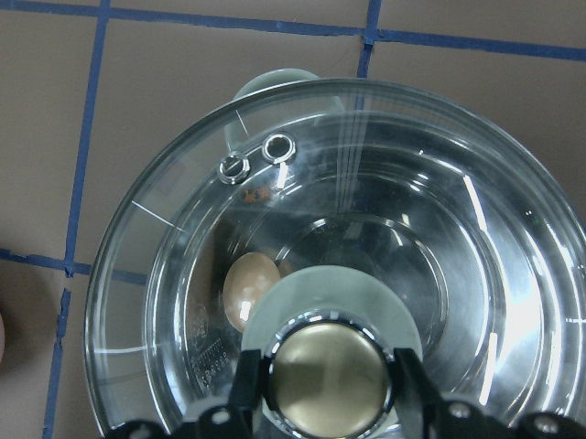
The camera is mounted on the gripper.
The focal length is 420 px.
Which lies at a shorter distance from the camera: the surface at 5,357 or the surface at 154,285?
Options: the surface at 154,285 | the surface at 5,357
the surface at 154,285
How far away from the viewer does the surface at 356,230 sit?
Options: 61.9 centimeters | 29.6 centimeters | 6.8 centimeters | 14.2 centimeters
29.6 centimeters
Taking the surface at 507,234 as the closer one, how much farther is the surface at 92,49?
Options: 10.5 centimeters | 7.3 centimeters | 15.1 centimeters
15.1 centimeters
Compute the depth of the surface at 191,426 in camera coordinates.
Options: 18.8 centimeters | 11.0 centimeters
11.0 centimeters
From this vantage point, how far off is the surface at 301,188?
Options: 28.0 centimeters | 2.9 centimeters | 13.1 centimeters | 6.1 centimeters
28.0 centimeters
